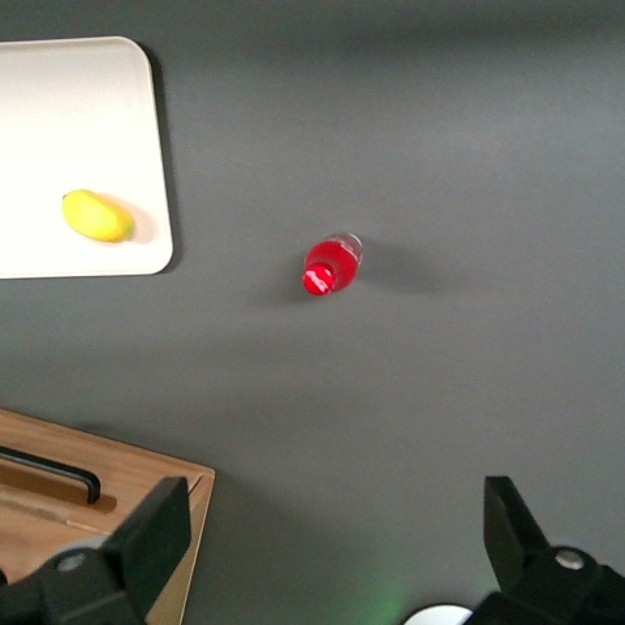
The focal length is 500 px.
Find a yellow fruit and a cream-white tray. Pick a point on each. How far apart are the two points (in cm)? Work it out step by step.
Yellow fruit: pixel (98, 216), depth ≈ 56.3 cm
Cream-white tray: pixel (18, 145), depth ≈ 59.3 cm
Gap in the image plane ≈ 14.5 cm
Depth gap = 59.3 − 56.3 = 3.0 cm
Distance = √(gap in the image plane² + depth gap²) = √(14.5² + 3.0²) = 14.8 cm
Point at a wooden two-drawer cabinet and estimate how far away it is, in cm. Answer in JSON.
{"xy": [59, 500], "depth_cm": 54.7}
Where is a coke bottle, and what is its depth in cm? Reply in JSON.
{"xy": [332, 267], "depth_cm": 44.0}
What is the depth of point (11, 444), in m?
0.616
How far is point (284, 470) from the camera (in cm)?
68.1
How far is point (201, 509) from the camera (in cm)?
66.0
